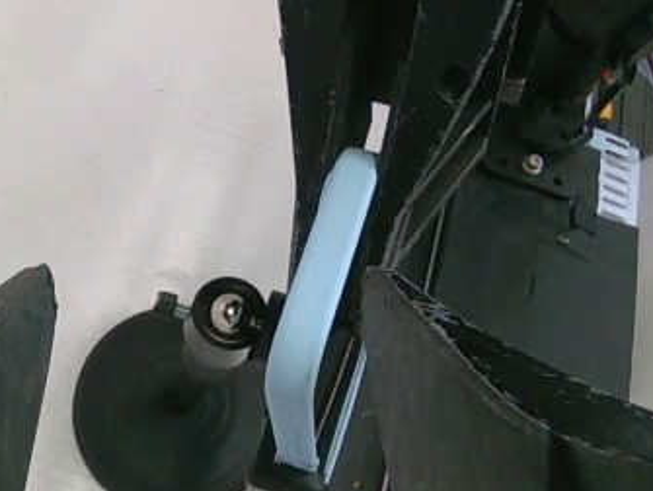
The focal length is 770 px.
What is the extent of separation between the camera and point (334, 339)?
0.691 ft

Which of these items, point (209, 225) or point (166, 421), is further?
point (209, 225)

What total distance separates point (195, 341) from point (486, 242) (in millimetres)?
288

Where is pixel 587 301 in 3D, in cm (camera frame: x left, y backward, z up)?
(-16.4, -51.7, -3.4)

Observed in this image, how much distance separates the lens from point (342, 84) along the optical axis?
19.9 cm

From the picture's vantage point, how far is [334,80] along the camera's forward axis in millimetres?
198

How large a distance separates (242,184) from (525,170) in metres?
0.20

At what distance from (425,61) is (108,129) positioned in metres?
0.33

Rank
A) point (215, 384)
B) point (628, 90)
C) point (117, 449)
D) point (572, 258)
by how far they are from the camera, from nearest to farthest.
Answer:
point (117, 449) < point (215, 384) < point (572, 258) < point (628, 90)

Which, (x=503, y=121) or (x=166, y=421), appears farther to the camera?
(x=503, y=121)

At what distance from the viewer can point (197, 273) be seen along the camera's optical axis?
453 millimetres

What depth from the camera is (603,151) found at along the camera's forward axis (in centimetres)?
57.6

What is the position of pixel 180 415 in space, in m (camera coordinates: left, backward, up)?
(0.079, -0.411, -0.092)

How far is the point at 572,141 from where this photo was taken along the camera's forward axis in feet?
1.81

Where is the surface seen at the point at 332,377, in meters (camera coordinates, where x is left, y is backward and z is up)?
(-0.001, -0.220, -0.037)

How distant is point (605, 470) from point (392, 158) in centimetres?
14.7

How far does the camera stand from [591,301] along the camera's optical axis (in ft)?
1.70

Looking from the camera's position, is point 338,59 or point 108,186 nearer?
point 338,59

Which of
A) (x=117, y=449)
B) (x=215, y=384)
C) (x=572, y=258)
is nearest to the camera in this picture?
(x=117, y=449)

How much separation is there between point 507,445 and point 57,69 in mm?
465

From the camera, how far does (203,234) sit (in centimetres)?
46.4

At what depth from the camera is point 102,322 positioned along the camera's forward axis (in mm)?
425

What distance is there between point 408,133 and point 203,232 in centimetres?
28.4
